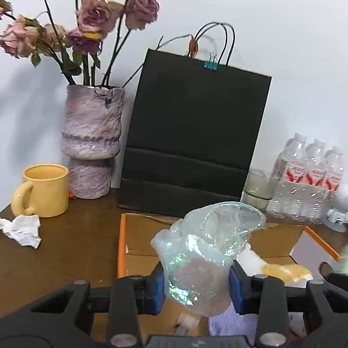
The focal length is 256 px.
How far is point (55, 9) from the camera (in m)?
0.411
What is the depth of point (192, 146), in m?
0.494
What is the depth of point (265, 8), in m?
0.469
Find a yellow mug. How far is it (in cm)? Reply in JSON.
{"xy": [44, 189], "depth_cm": 39.4}
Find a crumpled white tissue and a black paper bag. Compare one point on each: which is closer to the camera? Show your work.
Crumpled white tissue: pixel (16, 228), depth ≈ 34.0 cm
Black paper bag: pixel (194, 139), depth ≈ 48.9 cm
Depths: 34.0 < 48.9
Closer: crumpled white tissue
